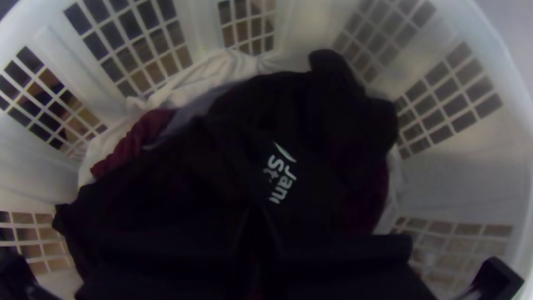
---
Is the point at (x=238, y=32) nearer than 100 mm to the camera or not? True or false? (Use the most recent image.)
False
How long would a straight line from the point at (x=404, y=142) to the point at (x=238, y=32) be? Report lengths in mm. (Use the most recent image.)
272 mm
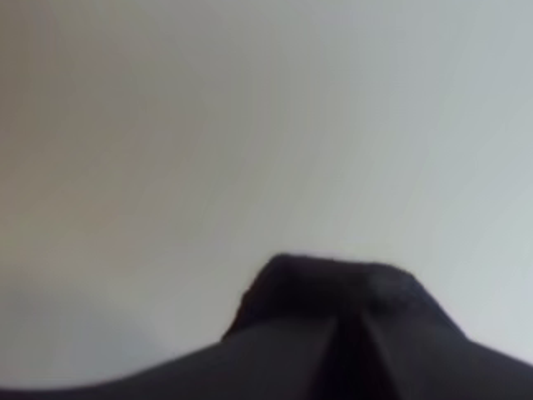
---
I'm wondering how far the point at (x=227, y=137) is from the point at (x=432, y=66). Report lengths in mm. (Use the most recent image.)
276 mm
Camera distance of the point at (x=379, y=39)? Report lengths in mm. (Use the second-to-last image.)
226 mm
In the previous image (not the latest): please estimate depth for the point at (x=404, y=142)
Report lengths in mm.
270 mm
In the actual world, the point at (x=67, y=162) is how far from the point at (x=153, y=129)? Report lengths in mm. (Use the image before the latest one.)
155 mm
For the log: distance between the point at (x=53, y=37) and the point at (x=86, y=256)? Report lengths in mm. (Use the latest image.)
297 mm
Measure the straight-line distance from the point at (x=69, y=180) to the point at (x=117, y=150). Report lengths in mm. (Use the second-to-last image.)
110 mm
